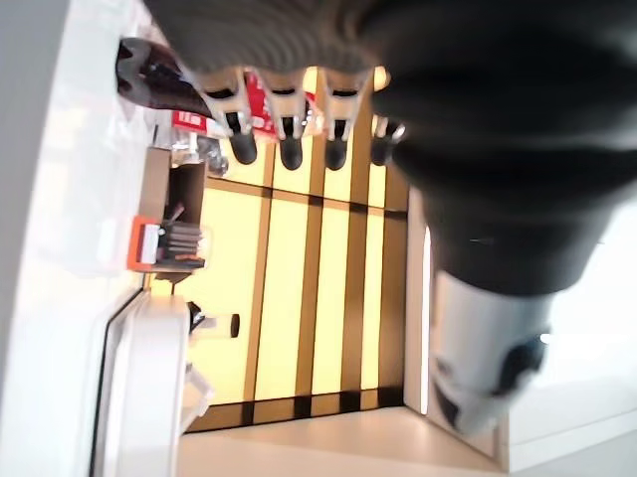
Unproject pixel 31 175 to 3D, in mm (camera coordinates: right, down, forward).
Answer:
(-116, -32, 122)

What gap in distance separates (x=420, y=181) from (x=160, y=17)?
69 millimetres

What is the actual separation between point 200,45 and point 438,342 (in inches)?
4.42

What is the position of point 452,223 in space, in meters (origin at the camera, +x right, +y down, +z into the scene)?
(0.030, -0.008, 0.072)

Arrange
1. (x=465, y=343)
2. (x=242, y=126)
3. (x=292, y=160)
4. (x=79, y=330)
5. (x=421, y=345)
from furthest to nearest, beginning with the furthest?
(x=421, y=345) → (x=79, y=330) → (x=292, y=160) → (x=242, y=126) → (x=465, y=343)

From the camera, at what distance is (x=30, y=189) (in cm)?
12.3

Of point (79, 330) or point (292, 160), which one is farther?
point (79, 330)

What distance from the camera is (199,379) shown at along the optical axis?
639mm

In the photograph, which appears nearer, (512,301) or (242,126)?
(512,301)

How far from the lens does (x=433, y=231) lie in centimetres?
7.9

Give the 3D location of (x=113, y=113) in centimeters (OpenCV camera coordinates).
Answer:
(-17.0, -11.5, 25.2)

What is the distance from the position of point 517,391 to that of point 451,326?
3.8 centimetres

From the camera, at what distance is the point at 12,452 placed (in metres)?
0.138

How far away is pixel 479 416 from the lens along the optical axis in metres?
0.121

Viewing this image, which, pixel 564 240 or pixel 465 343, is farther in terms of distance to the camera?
pixel 465 343

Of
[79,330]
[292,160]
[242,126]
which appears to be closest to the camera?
[242,126]

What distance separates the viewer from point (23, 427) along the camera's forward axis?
0.489 feet

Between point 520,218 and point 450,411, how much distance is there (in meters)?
0.097

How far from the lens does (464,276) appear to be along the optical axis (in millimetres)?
81

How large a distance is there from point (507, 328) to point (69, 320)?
256 mm

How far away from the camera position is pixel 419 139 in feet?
0.213

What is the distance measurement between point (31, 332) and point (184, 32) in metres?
0.155

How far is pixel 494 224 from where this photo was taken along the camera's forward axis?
67mm
